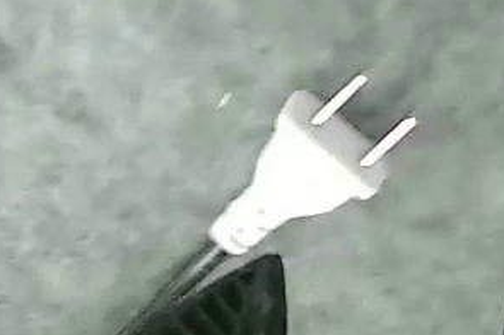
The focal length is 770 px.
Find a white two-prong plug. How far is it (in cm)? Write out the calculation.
Pixel: (318, 159)
Edge pixels: (265, 146), (355, 199)
Apparent span = √((355 - 265)² + (199 - 146)²) = 104 px
Real span ≈ 2.1 cm
Distance = focal length · real span / apparent span = 770 · 2.1 / 104 = 15.5 cm
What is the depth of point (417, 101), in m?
0.16
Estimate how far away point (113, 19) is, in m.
0.15
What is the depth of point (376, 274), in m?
0.18
